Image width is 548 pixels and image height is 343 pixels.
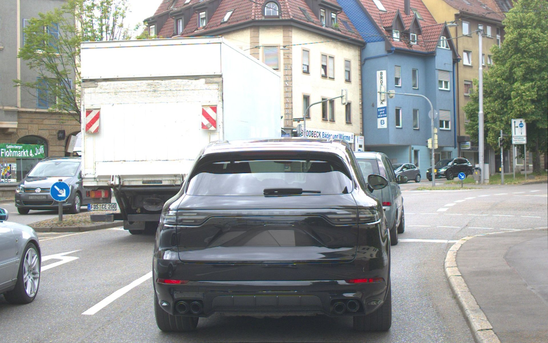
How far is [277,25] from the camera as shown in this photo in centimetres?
6790

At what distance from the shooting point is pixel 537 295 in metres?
9.71

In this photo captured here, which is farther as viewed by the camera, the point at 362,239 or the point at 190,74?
the point at 190,74

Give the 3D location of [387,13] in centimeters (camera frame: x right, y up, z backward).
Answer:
(927, 1235, -7852)

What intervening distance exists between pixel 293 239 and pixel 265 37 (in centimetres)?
6123

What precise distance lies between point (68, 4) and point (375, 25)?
29073 mm

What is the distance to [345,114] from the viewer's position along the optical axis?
73.8m

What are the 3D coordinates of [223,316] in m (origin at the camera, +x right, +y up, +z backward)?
(-0.37, -1.12, -7.45)

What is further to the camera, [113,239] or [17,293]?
[113,239]

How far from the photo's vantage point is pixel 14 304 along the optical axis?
961 cm

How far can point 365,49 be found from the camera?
253 feet

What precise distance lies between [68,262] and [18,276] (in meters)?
4.61

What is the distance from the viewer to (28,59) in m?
54.7

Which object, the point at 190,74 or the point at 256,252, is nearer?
the point at 256,252

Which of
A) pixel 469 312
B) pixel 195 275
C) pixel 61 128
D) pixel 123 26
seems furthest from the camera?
pixel 61 128

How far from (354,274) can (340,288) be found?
17 cm

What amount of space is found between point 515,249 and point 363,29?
6456 centimetres

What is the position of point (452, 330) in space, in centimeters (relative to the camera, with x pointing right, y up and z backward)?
(157, -140, -851)

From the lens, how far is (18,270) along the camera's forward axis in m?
9.34

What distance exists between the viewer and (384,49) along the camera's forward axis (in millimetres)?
77151

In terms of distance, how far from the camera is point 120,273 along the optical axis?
1281 centimetres

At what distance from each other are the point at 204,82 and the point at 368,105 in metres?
61.4

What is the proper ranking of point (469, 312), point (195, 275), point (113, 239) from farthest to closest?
point (113, 239)
point (469, 312)
point (195, 275)
